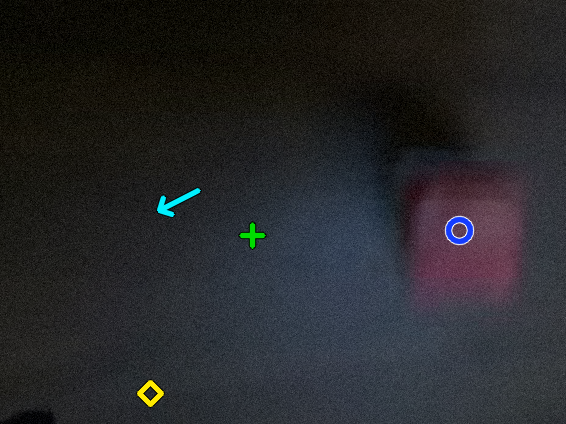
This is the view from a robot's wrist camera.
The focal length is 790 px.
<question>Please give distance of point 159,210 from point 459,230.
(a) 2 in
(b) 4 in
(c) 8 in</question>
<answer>b</answer>
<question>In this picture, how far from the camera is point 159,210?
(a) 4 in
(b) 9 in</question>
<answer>b</answer>
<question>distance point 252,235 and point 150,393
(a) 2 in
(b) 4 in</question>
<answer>a</answer>
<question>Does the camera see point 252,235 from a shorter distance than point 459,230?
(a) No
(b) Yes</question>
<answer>a</answer>
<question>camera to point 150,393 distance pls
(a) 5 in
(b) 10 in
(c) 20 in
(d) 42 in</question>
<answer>b</answer>
